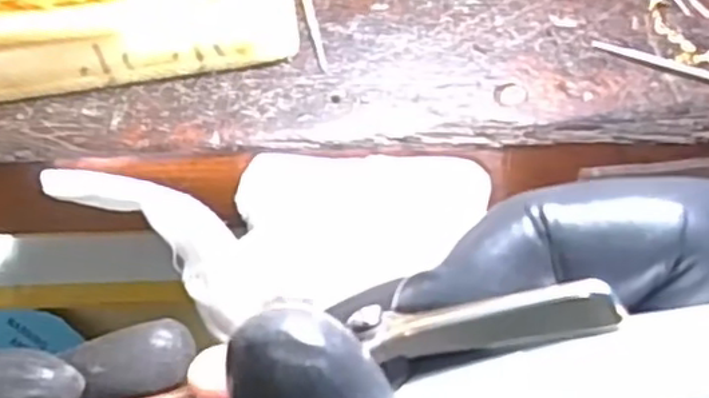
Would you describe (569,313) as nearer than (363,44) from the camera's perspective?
Yes

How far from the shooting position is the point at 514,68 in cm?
18.6

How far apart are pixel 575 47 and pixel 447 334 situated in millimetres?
110

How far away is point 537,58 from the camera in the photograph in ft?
0.612

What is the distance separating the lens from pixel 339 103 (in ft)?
0.601

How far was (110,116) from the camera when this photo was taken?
0.601 feet

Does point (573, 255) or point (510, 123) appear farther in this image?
point (510, 123)

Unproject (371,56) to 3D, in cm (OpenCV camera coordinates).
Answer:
(0.4, -3.6, 18.9)

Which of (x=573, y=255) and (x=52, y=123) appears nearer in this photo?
(x=573, y=255)

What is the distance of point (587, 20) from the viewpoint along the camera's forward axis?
0.626 ft

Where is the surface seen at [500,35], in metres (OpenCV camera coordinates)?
(0.036, -0.041, 0.190)

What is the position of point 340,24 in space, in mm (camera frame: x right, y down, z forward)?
(-4, -45, 194)

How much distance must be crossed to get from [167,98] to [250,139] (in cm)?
2.5

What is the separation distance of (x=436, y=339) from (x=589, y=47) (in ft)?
0.365

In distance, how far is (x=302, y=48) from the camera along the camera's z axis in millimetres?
189

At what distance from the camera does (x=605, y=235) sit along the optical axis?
0.330 ft

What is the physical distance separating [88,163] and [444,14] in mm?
96

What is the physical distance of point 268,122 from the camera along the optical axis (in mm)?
181

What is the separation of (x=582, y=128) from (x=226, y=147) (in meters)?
0.082

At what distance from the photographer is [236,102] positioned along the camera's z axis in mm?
184
